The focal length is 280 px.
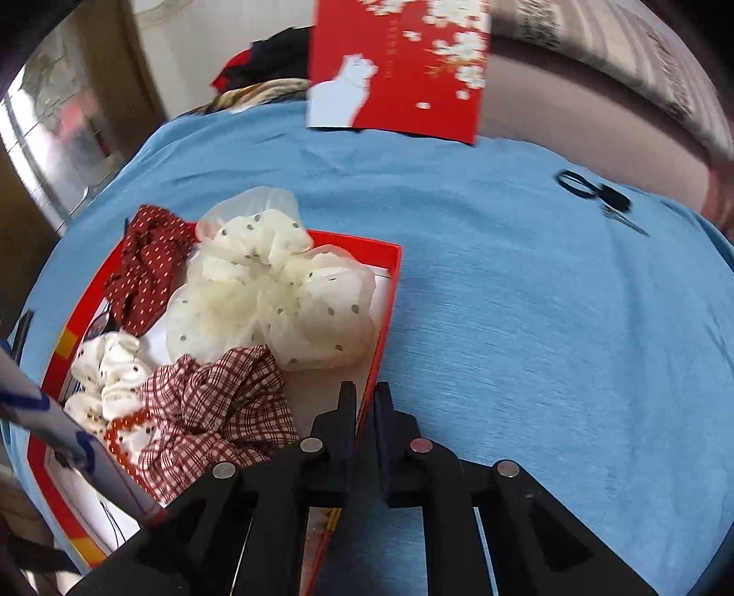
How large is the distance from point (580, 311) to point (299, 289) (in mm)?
185

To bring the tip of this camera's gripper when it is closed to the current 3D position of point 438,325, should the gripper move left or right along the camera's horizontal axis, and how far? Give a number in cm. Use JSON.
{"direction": "right", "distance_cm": 4.3}

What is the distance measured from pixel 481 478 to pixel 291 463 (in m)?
0.053

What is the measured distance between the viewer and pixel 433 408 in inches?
5.41

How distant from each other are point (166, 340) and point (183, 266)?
0.210 ft

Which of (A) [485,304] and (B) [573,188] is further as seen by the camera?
(B) [573,188]

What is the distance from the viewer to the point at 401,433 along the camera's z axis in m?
0.084

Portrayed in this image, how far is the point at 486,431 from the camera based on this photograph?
12.8 cm

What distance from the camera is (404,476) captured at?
67mm

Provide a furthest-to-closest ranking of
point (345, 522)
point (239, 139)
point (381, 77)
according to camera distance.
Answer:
point (239, 139), point (381, 77), point (345, 522)

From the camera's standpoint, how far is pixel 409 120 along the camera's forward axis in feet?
0.973

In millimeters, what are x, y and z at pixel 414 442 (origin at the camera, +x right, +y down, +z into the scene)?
(15, 37, 76)

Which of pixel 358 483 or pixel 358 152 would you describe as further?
pixel 358 152

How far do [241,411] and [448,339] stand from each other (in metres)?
0.116

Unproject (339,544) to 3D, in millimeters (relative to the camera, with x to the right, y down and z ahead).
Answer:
(-11, 110, 103)

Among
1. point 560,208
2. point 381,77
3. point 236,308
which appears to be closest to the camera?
point 236,308

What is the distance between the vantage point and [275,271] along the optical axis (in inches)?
5.68

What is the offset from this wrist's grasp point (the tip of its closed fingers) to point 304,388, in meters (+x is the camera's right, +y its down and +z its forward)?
(-0.030, -0.001, 0.006)

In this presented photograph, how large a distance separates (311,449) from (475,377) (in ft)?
0.343

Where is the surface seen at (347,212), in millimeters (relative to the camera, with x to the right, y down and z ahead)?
(-13, -85, 220)

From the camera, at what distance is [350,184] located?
240 mm

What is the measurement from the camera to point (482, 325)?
6.25 inches

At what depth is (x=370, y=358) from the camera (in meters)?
0.143

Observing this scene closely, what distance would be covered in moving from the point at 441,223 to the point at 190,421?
0.209 metres

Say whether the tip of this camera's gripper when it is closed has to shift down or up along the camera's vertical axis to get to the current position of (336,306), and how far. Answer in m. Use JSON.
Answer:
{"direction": "up", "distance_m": 0.041}

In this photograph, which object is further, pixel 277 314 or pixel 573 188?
pixel 573 188

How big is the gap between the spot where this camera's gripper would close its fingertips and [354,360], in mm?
17
